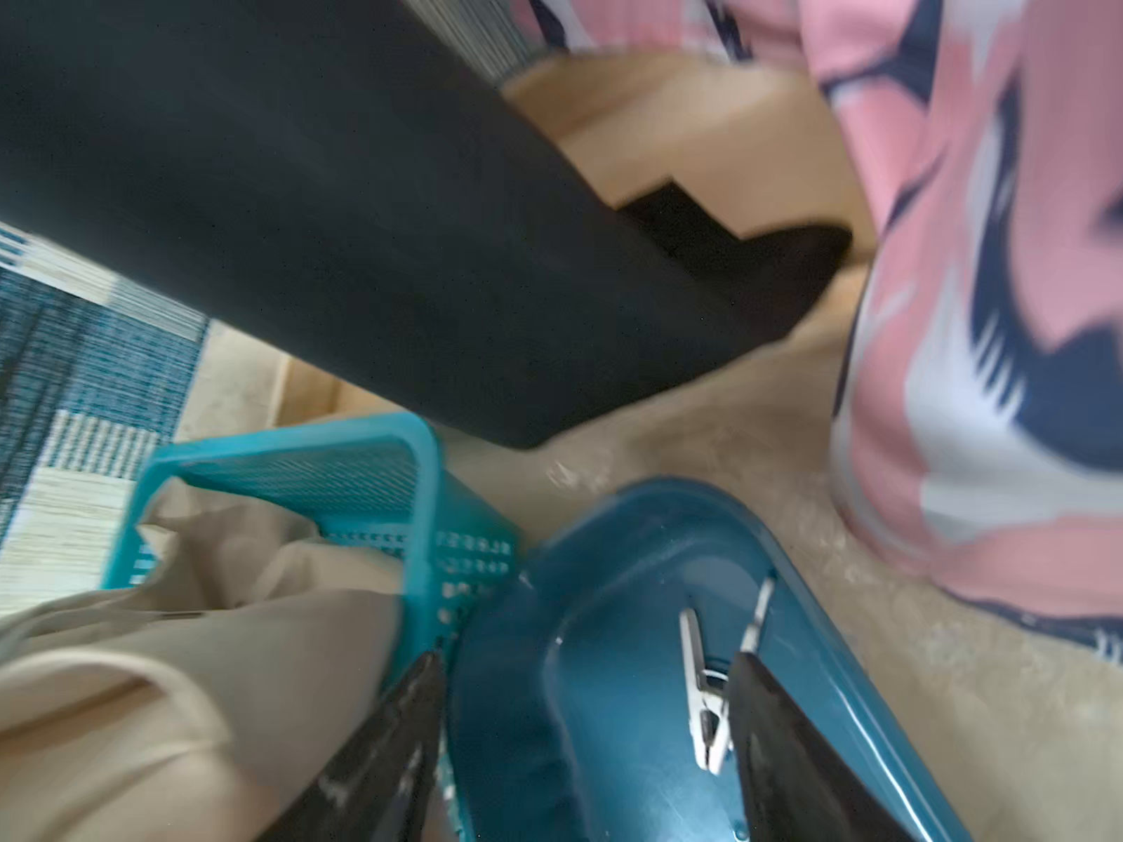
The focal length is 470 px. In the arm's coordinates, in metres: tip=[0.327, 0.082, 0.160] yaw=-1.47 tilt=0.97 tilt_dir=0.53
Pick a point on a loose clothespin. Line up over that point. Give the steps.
Loose clothespin: at (704, 692)
Going straight down, the gripper lands at: (758, 654)
Error right in the image ≈ -0.025 m
Error up in the image ≈ -0.016 m
Image right, in the arm's axes = (cos(yaw), sin(yaw)) = (cos(-1.47), sin(-1.47)) = (0.101, -0.995)
Image up, in the arm's axes = (-sin(yaw), cos(yaw)) = (0.995, 0.101)
Move = error right × image right + error up × image up = -0.025 × (0.101, -0.995) + (-0.016) × (0.995, 0.101) = (-0.018, 0.023) m
Target = tip + move = (0.327, 0.082) + (-0.018, 0.023) = (0.309, 0.105) m
Length of the move = √((-0.018)² + 0.023²) = 0.029 m
Lined up to begin with (within 0.02 m)? 0.029 ≥ 0.02, so no
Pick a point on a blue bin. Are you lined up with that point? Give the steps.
Blue bin: at (633, 524)
Going straight down, the gripper lands at: (758, 654)
Error right in the image ≈ -0.040 m
Error up in the image ≈ 0.050 m
Image right, in the arm's axes = (cos(yaw), sin(yaw)) = (cos(-1.47), sin(-1.47)) = (0.101, -0.995)
Image up, in the arm's axes = (-sin(yaw), cos(yaw)) = (0.995, 0.101)
Move = error right × image right + error up × image up = -0.040 × (0.101, -0.995) + 0.050 × (0.995, 0.101) = (0.046, 0.045) m
Target = tip + move = (0.327, 0.082) + (0.046, 0.045) = (0.373, 0.127) m
Length of the move = √(0.046² + 0.045²) = 0.064 m
Lined up (within 0.02 m)? 0.064 ≥ 0.02, so no
